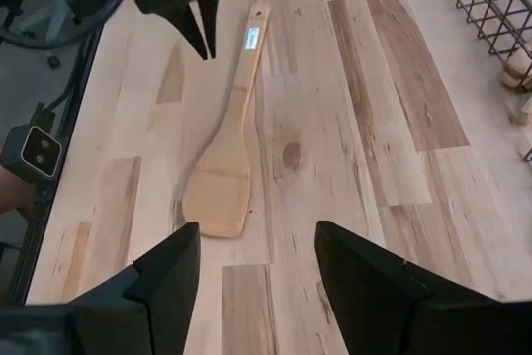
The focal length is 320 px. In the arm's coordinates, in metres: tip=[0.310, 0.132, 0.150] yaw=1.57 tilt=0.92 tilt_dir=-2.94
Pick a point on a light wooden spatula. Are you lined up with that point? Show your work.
Light wooden spatula: pixel (221, 188)
Going straight down, the gripper lands at: (298, 305)
Gap right in the image: about -0.060 m
Gap up in the image: about 0.105 m
Image right, in the arm's axes = (cos(yaw), sin(yaw)) = (cos(1.57), sin(1.57)) = (0.001, 1.000)
Image up, in the arm's axes = (-sin(yaw), cos(yaw)) = (-1.000, 0.001)
Move = gap right * image right + gap up * image up = -0.060 * (0.001, 1.000) + 0.105 * (-1.000, 0.001) = (-0.105, -0.060) m
Target = tip + move = (0.310, 0.132) + (-0.105, -0.060) = (0.205, 0.072) m
Length of the move = sqrt((-0.105)^2 + (-0.060)^2) = 0.121 m
Lined up (within 0.02 m)? 0.121 >= 0.02, so no
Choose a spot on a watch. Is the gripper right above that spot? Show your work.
Watch: pixel (33, 152)
Going straight down, the gripper lands at: (298, 305)
Gap right in the image: about -0.241 m
Gap up in the image: about 0.143 m
Image right, in the arm's axes = (cos(yaw), sin(yaw)) = (cos(1.57), sin(1.57)) = (0.001, 1.000)
Image up, in the arm's axes = (-sin(yaw), cos(yaw)) = (-1.000, 0.001)
Move = gap right * image right + gap up * image up = -0.241 * (0.001, 1.000) + 0.143 * (-1.000, 0.001) = (-0.143, -0.241) m
Target = tip + move = (0.310, 0.132) + (-0.143, -0.241) = (0.167, -0.109) m
Length of the move = sqrt((-0.143)^2 + (-0.241)^2) = 0.280 m
Lined up (within 0.02 m)? 0.280 >= 0.02, so no
